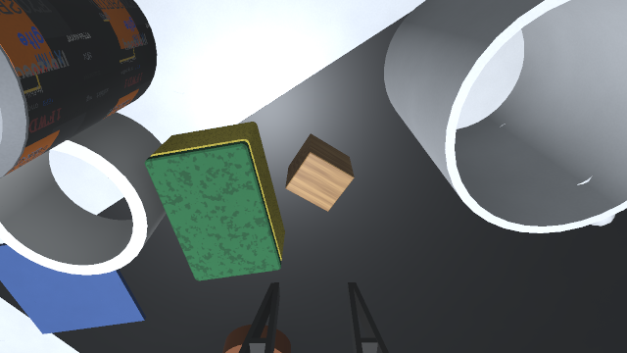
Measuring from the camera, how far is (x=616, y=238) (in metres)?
0.261

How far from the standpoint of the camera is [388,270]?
0.901 ft

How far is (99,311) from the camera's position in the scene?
0.290m

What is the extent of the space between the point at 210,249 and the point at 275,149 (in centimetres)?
7.5

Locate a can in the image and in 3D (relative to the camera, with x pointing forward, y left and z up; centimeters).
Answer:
(67, 70), at (12.4, 8.8, 3.8)

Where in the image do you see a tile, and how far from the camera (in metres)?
(67, 295), 0.282 metres

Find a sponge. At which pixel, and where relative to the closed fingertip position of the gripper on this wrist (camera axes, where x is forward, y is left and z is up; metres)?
(219, 200), offset (0.063, 0.053, 0.030)

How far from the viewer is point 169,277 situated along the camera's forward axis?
27.8 centimetres

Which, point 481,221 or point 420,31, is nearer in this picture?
point 420,31

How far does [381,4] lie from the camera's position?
0.189 meters

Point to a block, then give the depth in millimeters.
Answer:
(319, 173), 201 millimeters

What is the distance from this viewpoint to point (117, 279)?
274 mm

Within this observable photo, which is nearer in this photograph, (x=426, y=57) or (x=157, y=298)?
(x=426, y=57)

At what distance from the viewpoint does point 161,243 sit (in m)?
0.262

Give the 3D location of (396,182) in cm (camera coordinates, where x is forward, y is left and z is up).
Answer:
(23.9, -5.7, -0.4)

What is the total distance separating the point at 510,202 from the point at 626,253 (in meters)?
0.211

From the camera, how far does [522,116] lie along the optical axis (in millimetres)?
188

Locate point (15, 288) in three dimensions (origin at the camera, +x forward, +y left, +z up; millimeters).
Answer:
(278, 239, -90)

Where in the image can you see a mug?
(519,106)

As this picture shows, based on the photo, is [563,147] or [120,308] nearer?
[563,147]

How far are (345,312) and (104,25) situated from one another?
0.855 feet

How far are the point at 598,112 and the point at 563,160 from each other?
0.076 feet
